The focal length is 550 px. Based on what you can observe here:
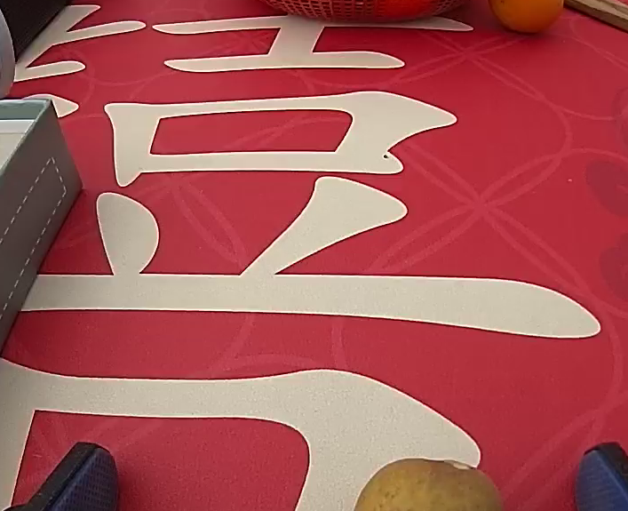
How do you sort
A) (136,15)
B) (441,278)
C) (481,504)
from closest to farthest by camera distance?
(481,504) → (441,278) → (136,15)

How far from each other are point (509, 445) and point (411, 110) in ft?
0.400

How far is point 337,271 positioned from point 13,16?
0.714 feet

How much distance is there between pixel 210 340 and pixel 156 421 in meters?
0.024

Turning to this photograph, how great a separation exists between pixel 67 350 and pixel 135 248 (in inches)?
1.42

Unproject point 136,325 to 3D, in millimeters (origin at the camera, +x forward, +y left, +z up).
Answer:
(134, 46, -17)

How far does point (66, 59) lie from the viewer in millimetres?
231

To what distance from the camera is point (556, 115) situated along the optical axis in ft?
0.610

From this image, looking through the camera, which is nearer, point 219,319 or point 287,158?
point 219,319

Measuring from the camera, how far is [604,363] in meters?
0.120

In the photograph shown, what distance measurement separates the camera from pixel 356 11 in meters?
0.218

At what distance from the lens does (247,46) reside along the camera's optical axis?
8.74 inches

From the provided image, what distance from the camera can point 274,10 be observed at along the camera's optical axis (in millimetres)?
246

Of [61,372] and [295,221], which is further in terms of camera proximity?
[295,221]

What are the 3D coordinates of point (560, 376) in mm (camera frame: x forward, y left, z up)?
(119, -59, -28)

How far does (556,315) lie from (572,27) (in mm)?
180

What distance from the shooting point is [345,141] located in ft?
0.578

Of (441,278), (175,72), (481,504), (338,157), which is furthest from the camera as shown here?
(175,72)

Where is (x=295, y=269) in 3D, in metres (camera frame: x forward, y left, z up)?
(0.143, 0.005, -0.004)

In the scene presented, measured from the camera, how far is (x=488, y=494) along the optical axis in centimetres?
8.4

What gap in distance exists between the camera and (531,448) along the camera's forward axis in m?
0.108

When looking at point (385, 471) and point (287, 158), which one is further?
point (287, 158)

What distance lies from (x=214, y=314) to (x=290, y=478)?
4.6cm
